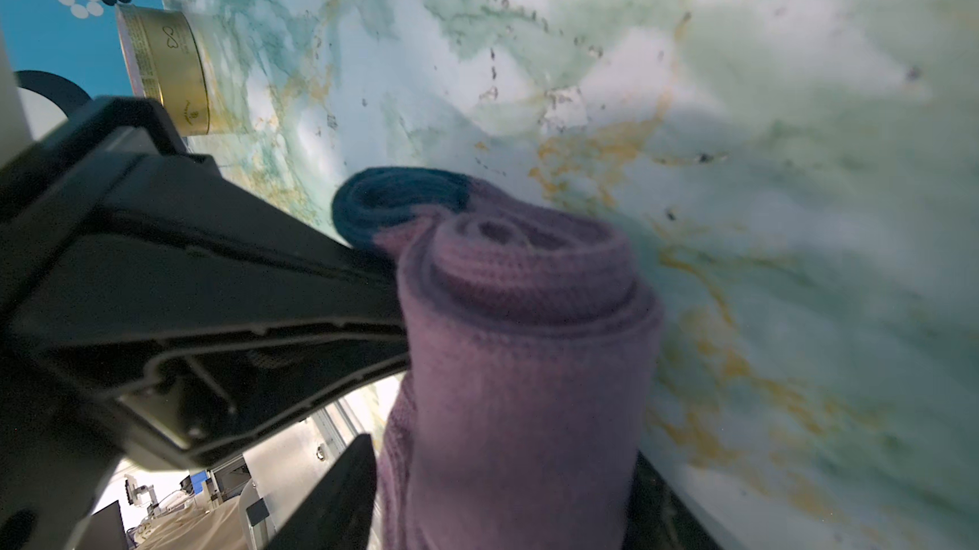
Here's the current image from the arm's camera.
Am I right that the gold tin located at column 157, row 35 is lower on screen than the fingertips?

No.

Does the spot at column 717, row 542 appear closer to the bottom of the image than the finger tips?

Yes.

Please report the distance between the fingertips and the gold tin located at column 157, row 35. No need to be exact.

The straight-line distance between the gripper tips and the gold tin located at column 157, row 35 is 15 inches.

